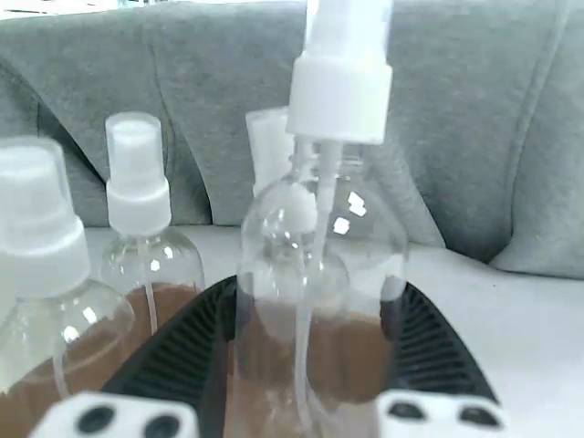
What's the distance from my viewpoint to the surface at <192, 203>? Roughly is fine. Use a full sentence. The estimated depth of the surface at <192, 203> from the camera is 16 inches.
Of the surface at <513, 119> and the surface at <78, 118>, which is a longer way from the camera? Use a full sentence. Of the pair the surface at <513, 119> and the surface at <78, 118>, the one farther out is the surface at <78, 118>.
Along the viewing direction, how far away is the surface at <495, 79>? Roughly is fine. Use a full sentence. The surface at <495, 79> lies at roughly 10 inches from the camera.
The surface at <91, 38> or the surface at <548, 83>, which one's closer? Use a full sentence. Measured from the camera, the closer of the surface at <548, 83> and the surface at <91, 38> is the surface at <548, 83>.
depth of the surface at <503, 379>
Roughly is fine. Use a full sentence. The camera depth at the surface at <503, 379> is 9 inches.
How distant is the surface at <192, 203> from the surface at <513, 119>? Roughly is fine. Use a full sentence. The surface at <192, 203> lies at a distance from the surface at <513, 119> of about 11 inches.
